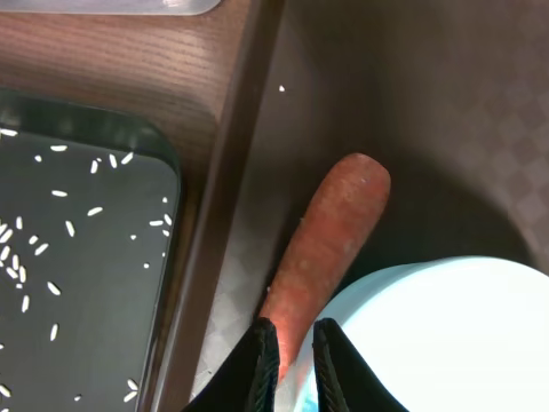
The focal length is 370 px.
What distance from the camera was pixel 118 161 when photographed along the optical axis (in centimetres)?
17.0

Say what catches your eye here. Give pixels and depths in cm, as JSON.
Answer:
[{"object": "carrot", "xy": [321, 247], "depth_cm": 14.3}]

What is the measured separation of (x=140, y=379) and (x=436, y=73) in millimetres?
196

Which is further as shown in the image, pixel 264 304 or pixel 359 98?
pixel 359 98

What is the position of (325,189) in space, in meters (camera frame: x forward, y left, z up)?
(0.146, -0.020, 0.007)

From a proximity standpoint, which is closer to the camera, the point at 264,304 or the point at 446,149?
the point at 264,304

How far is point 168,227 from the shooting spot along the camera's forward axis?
6.65 inches

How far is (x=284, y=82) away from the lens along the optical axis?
0.173 meters

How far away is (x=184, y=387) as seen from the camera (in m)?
0.165

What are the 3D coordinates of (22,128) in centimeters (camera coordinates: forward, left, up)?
(17.0, 11.3, 3.5)

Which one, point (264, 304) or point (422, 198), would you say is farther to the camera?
point (422, 198)

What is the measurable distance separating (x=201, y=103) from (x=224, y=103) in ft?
0.034

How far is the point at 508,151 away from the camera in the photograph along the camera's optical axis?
0.567ft

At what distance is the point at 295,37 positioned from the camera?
17.4cm

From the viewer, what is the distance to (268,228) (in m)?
0.170

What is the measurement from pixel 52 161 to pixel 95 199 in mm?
26

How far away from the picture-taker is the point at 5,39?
173 mm
